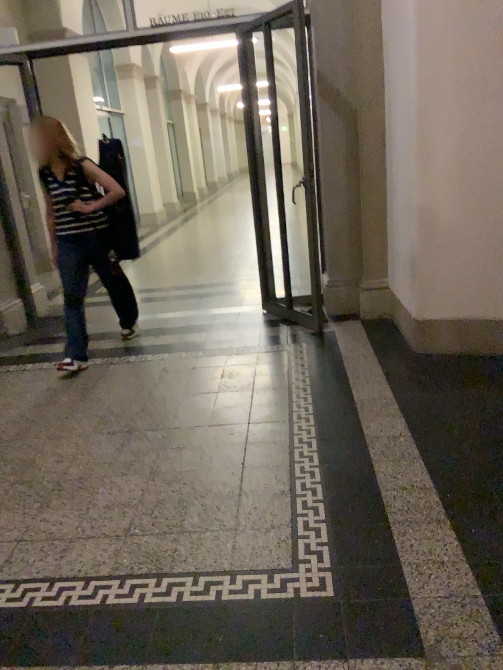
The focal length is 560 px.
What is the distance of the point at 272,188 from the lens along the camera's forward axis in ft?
14.8

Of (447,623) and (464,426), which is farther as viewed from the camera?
(464,426)

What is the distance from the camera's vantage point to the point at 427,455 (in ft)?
7.65

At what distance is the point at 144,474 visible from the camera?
7.93 ft

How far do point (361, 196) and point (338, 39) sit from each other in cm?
106

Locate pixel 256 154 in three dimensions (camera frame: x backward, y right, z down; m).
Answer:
(-4.40, 0.05, -1.36)

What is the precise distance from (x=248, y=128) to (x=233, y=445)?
2.79 m

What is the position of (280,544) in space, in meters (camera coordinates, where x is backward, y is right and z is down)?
(-1.90, 0.10, 0.73)

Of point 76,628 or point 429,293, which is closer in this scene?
point 76,628

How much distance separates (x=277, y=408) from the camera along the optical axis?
288 cm

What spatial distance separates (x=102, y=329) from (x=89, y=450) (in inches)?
76.1

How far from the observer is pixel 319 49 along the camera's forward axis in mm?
3959

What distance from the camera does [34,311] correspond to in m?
4.58

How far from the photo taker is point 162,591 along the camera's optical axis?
1.74 meters

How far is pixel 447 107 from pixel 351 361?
1.49m

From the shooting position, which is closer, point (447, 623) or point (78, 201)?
point (447, 623)

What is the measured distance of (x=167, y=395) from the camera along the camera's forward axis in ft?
10.4

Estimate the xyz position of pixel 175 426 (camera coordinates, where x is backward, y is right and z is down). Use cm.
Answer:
(-281, -37, 49)

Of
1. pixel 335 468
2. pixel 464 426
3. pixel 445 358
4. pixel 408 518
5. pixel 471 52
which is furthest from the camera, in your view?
pixel 445 358

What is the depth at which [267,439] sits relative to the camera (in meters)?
2.58

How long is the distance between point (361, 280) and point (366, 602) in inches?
112

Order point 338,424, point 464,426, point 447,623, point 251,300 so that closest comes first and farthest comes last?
point 447,623 < point 464,426 < point 338,424 < point 251,300

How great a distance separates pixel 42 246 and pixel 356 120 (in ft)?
8.35
